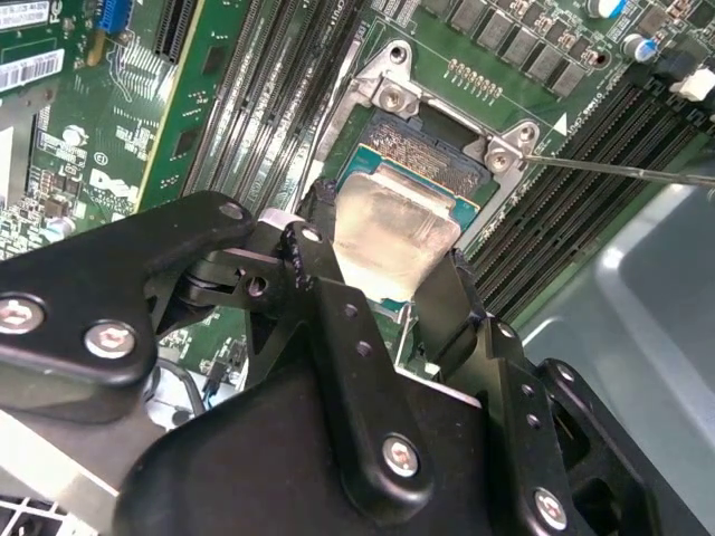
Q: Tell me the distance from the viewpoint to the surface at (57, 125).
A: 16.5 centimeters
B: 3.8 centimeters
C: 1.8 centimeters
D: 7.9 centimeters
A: A
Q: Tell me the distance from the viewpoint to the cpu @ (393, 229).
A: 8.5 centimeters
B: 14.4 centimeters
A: B
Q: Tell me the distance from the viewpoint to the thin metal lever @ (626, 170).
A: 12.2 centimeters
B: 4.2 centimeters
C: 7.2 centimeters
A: A
